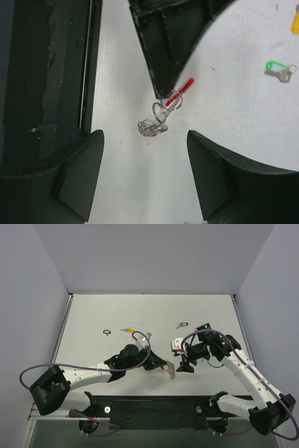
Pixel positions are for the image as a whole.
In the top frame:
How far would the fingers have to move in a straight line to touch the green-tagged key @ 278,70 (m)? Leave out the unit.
0.347
